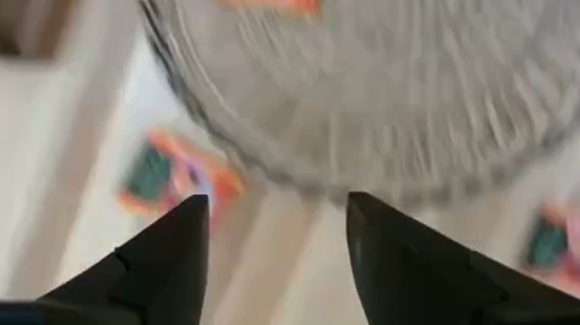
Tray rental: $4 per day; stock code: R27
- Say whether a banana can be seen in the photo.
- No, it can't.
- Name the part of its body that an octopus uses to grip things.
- An octopus grips things with the suckers on its arms.
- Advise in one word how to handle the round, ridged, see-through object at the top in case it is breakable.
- Gently
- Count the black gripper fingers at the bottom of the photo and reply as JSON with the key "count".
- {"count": 2}
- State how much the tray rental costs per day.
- $4 per day
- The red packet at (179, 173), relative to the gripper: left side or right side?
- Left.
